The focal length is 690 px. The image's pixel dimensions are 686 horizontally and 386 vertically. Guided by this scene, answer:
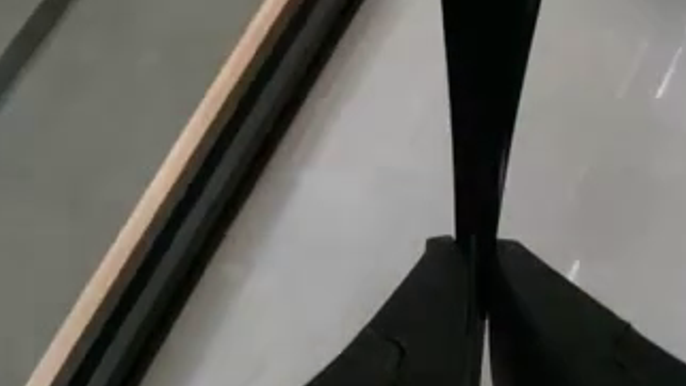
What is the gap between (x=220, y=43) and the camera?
53.66 inches

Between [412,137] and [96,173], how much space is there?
3.911 ft

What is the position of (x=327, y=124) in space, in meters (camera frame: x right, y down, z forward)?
(-0.006, -0.027, 0.273)

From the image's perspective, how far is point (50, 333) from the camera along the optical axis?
1.27 metres

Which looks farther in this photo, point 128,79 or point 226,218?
point 128,79

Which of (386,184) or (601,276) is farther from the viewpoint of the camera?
(386,184)

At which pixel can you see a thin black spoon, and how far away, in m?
(488, 35), 0.081 m

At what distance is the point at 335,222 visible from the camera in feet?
0.85

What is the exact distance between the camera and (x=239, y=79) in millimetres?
273

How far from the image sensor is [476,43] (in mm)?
82

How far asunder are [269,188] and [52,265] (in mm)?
1161

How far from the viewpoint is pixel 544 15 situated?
258 millimetres

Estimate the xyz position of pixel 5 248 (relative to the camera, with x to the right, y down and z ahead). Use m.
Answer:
(-0.621, 0.099, 1.356)

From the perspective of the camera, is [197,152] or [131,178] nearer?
[197,152]

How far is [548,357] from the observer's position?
0.228 feet

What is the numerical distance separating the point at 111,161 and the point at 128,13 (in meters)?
0.33

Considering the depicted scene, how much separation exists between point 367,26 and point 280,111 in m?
0.05

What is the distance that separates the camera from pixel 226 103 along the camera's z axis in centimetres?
27.1
